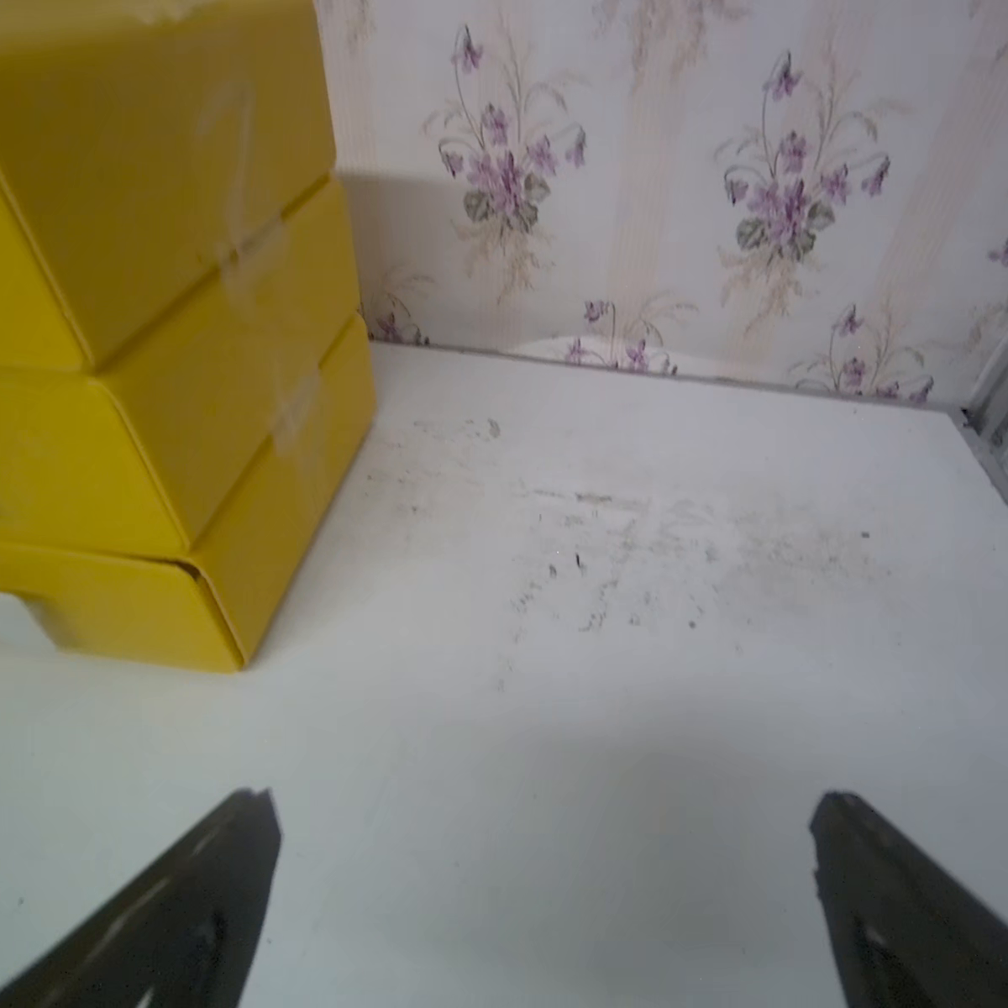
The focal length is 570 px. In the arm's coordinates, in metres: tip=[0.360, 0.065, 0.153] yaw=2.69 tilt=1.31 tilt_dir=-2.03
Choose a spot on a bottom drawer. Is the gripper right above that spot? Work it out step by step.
Bottom drawer: at (186, 611)
Where the gripper would land: (513, 1006)
Gap right in the picture ≈ -0.142 m
Gap up in the picture ≈ 0.110 m
Picture right, in the arm's axes = (cos(yaw), sin(yaw)) = (cos(2.69), sin(2.69)) = (-0.900, 0.436)
Picture up, in the arm's axes = (-sin(yaw), cos(yaw)) = (-0.436, -0.900)
Move = gap right * picture right + gap up * picture up = -0.142 * (-0.900, 0.436) + 0.110 * (-0.436, -0.900) = (0.080, -0.161) m
Target = tip + move = (0.360, 0.065) + (0.080, -0.161) = (0.440, -0.096) m
Length of the move = sqrt(0.080^2 + (-0.161)^2) = 0.180 m
Lined up (within 0.02 m)? 0.180 >= 0.02, so no
